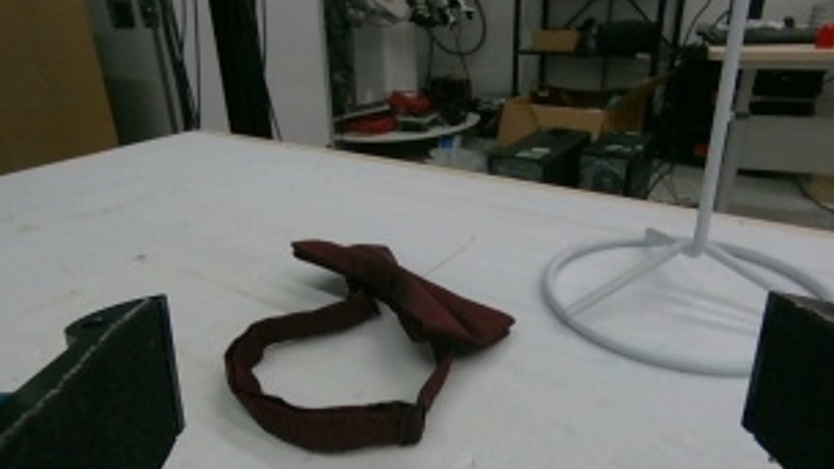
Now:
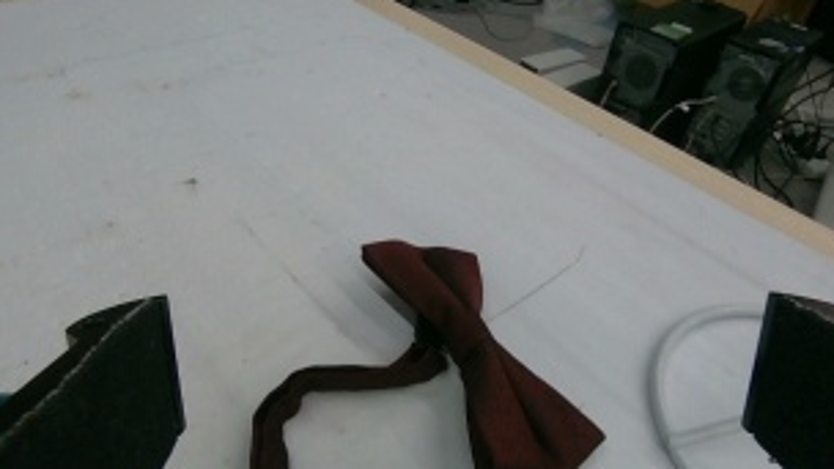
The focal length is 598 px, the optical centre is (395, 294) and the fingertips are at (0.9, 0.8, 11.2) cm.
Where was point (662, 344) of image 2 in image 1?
[548, 269]
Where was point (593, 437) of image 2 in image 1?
[505, 320]
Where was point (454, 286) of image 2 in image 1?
[371, 252]
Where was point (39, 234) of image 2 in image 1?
[11, 308]
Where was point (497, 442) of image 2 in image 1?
[424, 317]
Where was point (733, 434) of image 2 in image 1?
[611, 295]
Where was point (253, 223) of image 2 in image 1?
[199, 270]
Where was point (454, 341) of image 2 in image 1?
[380, 286]
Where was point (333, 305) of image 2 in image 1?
[276, 300]
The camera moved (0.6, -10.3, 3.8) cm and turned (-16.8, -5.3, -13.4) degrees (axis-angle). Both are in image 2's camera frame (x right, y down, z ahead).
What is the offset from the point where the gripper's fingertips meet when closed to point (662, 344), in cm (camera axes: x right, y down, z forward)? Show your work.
In image 1: (548, 269)
Lens distortion: small
Without the rotation = (548, 269) rotated by (16.8, 5.3, 13.4) degrees = (641, 131)
Parallax in y = 131 - 344 = -213 px
Pixels from centre = 131 - 294 = -163 px
Depth = (focal length × move down - pixels from centre × move ahead) / parallax = (598 × (-10.3) - (-163) × 3.8) / (-213) = (-6159.4 - (-619.4)) / (-213) = -5540 / (-213) = 26.0 cm
Right of the camera = (x - centre x) × depth / focal length = (662 - 395) × 26.0 / 598 = 11.6 cm
Down from the camera = (y - centre y) × depth / focal length = (344 - 294) × 26.0 / 598 = 2.2 cm
Offset = (right, down, depth) - fingertips = (11.6, 2.2, 26.0) - (0.9, 0.8, 11.2) = (10.7, 1.4, 14.8) cm
Between the fingers? no
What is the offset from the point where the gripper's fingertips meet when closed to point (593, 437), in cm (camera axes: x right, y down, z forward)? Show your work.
In image 1: (505, 320)
Lens distortion: small
Without the rotation = (505, 320) rotated by (16.8, 5.3, 13.4) degrees = (578, 175)
Parallax in y = 175 - 437 = -262 px
Pixels from centre = 175 - 294 = -119 px
Depth = (focal length × move down - pixels from centre × move ahead) / parallax = (598 × (-10.3) - (-119) × 3.8) / (-262) = (-6159.4 - (-452.2)) / (-262) = -5707.2 / (-262) = 21.8 cm
Right of the camera = (x - centre x) × depth / focal length = (593 - 395) × 21.8 / 598 = 7.2 cm
Down from the camera = (y - centre y) × depth / focal length = (437 - 294) × 21.8 / 598 = 5.2 cm
Offset = (right, down, depth) - fingertips = (7.2, 5.2, 21.8) - (0.9, 0.8, 11.2) = (6.3, 4.4, 10.6) cm
Between the fingers? no
